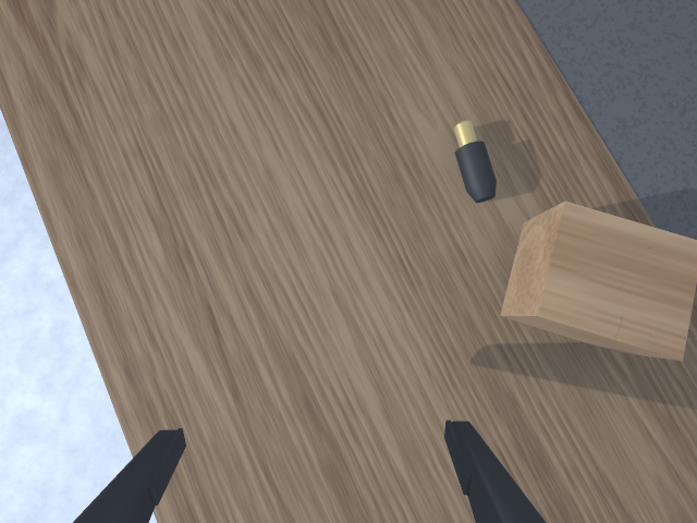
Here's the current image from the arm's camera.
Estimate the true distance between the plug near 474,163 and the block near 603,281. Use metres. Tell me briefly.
The Euclidean distance from the plug near 474,163 to the block near 603,281 measures 0.076 metres.
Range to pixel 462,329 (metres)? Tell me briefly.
The distance from the camera to pixel 462,329 is 0.185 metres.
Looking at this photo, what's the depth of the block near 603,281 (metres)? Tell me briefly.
Along the camera's viewing axis, the block near 603,281 is 0.151 metres out.
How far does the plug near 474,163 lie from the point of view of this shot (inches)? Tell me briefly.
From the viewpoint of this photo, the plug near 474,163 is 7.2 inches away.
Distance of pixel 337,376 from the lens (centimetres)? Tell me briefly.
Relative to the camera, pixel 337,376 sits at a depth of 18.1 centimetres.
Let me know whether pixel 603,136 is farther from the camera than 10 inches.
no
